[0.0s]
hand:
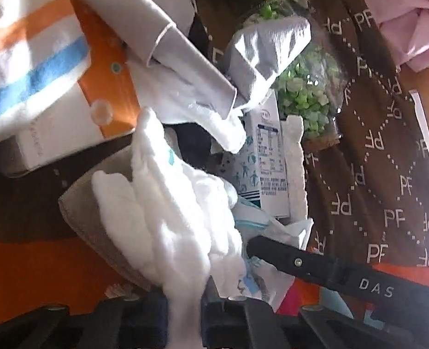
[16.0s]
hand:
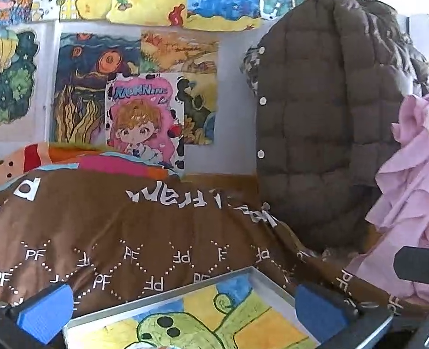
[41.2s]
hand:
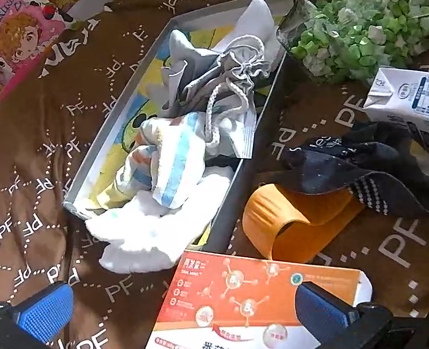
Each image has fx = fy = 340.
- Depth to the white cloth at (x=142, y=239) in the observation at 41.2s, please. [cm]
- approx. 26.5 centimeters
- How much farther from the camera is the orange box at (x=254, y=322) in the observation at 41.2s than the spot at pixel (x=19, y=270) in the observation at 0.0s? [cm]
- 3.4 centimeters
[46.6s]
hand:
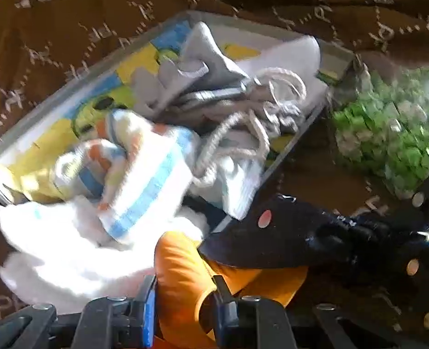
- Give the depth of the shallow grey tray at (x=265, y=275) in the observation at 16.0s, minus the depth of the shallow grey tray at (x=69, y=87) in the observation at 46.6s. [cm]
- 24.2 centimeters
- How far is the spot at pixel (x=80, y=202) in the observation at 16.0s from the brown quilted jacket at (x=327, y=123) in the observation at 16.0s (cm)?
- approx. 57.0 centimeters
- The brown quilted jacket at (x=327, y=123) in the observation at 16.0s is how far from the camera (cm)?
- approx. 77.6 centimeters
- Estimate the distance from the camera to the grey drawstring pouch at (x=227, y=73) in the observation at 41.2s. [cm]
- approx. 30.5 centimeters
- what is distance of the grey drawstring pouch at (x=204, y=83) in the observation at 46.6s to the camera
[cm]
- approx. 26.7 centimeters
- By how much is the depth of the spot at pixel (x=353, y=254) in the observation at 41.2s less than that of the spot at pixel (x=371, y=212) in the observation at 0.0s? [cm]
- 18.6 centimeters
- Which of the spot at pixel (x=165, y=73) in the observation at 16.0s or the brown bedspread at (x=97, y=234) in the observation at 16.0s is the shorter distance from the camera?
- the brown bedspread at (x=97, y=234) in the observation at 16.0s
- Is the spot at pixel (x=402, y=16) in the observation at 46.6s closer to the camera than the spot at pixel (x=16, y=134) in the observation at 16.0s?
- yes
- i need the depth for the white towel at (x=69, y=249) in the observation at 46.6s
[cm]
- approx. 19.1 centimeters
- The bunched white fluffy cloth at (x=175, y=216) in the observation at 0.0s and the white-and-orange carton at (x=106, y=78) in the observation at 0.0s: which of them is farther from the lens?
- the white-and-orange carton
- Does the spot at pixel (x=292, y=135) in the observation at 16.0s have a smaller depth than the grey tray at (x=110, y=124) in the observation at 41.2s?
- no
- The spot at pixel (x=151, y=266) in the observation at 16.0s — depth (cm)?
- approx. 56.2 centimeters
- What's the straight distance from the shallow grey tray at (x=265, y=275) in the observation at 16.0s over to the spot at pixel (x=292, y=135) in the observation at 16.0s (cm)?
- approx. 37.5 centimeters
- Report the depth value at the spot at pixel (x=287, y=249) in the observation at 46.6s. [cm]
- approx. 16.5 centimeters
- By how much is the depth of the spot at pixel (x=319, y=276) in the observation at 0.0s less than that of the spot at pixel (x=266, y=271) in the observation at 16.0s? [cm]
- 42.9 centimeters
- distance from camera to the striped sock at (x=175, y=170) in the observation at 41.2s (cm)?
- approx. 29.5 centimeters
